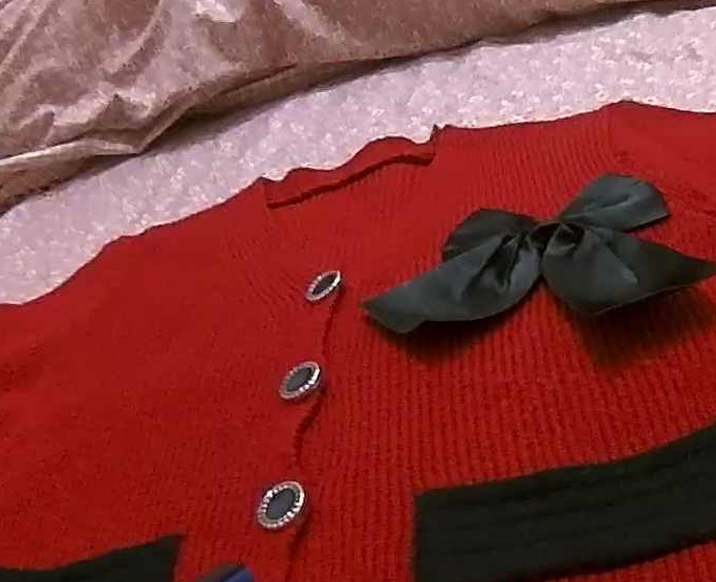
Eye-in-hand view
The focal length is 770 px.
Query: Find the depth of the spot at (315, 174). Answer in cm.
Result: Close to 56.0 centimetres.
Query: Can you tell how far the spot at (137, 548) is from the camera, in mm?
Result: About 299 millimetres from the camera.
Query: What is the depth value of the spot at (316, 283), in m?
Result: Around 0.414 metres.
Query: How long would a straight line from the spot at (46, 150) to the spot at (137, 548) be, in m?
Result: It comes to 0.563 metres.
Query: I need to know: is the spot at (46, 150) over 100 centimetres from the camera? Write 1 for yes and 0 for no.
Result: 0
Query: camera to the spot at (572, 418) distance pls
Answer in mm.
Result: Estimated at 281 millimetres.
